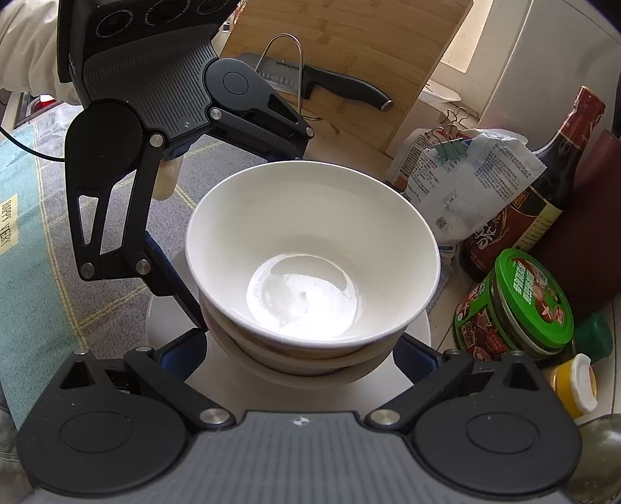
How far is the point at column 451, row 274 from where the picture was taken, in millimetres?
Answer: about 275 mm
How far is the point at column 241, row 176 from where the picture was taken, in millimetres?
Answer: about 136 mm
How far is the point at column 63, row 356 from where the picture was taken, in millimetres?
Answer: about 159 mm
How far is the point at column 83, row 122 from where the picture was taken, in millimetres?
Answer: about 97 mm
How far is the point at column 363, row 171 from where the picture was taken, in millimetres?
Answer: about 361 mm
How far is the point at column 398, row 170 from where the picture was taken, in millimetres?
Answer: about 334 mm
